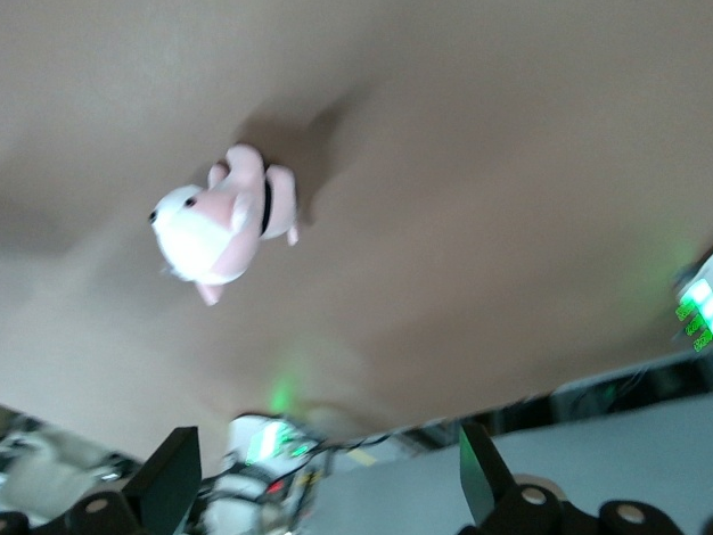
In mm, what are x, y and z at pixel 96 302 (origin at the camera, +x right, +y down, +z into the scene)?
(-492, 66, 829)

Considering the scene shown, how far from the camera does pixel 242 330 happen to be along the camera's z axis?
2.726 feet

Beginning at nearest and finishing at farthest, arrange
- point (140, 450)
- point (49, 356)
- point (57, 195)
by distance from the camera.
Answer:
1. point (57, 195)
2. point (49, 356)
3. point (140, 450)

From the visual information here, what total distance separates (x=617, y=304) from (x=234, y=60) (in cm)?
61.6

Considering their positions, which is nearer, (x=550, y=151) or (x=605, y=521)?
(x=605, y=521)

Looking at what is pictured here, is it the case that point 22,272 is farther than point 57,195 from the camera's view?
Yes

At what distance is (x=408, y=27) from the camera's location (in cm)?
42.3

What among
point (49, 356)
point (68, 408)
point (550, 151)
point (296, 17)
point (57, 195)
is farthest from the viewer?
point (68, 408)

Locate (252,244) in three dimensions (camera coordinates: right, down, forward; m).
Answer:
(-0.115, -0.026, 0.486)

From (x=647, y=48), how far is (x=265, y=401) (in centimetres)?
94.6

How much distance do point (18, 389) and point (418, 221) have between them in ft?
4.00

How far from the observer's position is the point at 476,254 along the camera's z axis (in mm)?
617

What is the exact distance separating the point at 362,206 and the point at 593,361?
504mm

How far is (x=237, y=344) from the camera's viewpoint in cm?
86.7

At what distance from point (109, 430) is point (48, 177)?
38.59 inches

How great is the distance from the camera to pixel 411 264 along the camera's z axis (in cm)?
64.8

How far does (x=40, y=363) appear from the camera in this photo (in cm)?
104.9

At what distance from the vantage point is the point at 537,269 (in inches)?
24.53

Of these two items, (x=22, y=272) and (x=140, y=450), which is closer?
(x=22, y=272)

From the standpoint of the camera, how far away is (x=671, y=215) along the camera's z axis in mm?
531

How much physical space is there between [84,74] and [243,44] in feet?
0.65

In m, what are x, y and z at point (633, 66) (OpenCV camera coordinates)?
(0.267, -0.194, 0.420)

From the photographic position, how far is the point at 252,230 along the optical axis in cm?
47.8
